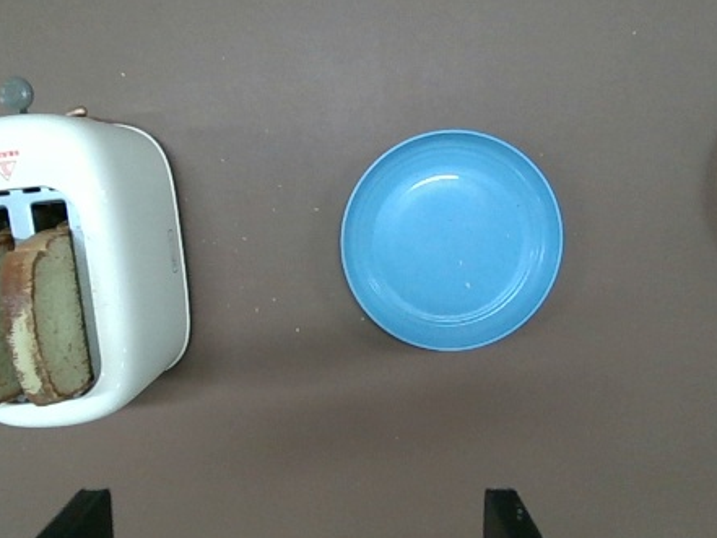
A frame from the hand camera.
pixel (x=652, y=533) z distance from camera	63 cm
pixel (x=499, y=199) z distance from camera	58 cm
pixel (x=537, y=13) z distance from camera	56 cm
